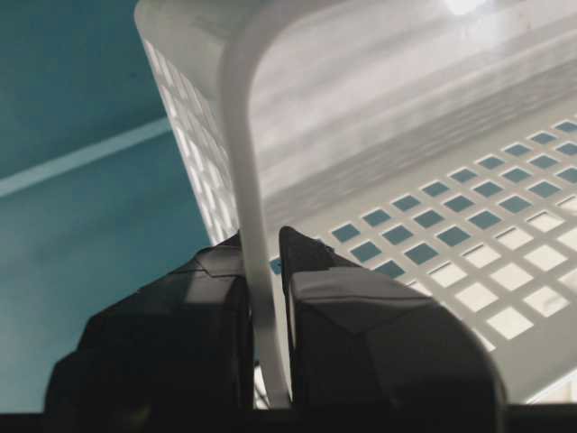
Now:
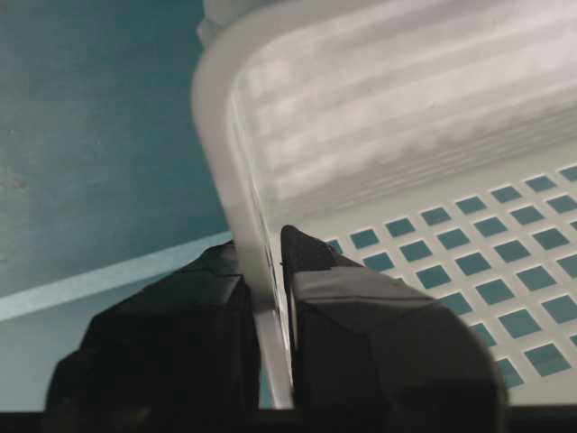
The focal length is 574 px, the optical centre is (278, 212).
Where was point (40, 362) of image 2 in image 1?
out of view
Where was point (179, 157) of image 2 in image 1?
[20, 116]
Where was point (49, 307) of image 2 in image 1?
out of view
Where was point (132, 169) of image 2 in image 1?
out of view
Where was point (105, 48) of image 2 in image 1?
out of view
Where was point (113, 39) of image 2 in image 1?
out of view
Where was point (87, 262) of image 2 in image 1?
out of view
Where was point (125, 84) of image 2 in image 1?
out of view
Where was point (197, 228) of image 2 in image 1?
[36, 158]
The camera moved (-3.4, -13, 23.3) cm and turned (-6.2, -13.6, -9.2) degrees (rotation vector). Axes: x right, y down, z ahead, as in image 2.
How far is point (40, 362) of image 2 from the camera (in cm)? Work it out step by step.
Match in image 1: out of view, so can't triangulate
Estimated depth ≈ 29.4 cm
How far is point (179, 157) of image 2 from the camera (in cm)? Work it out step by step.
Match in image 1: (20, 116)
Lens distortion: small
Corrected for the turn = (20, 116) rotated by (6.2, 13.6, 9.2) degrees = (188, 32)
Shift in y = 32 - 157 = -125 px
Pixels from centre = 32 - 212 = -180 px
Depth = (focal length · move down - pixels from centre · move ahead) / shift = (574 · (-13) - (-180) · 23.3) / (-125) = (-7462 - (-4194)) / (-125) = -3268 / (-125) = 26.1 cm
